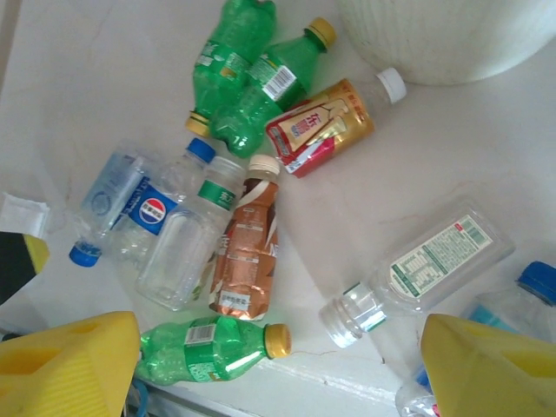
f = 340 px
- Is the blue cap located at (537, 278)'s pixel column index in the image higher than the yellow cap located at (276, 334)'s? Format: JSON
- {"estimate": "yes"}
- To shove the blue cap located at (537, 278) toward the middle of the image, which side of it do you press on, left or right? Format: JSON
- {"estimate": "right"}
